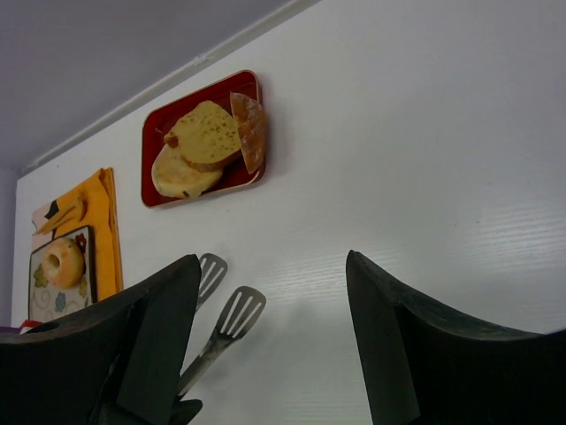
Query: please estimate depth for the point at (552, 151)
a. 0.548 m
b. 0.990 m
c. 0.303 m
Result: c. 0.303 m
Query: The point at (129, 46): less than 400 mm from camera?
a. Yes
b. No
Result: b. No
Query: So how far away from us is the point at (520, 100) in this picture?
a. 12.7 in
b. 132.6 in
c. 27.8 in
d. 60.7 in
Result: a. 12.7 in
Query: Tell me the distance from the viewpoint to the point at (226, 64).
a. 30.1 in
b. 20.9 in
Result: b. 20.9 in
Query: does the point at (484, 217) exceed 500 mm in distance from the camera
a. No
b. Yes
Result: a. No
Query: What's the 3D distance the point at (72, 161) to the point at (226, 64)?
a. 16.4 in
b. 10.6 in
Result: a. 16.4 in
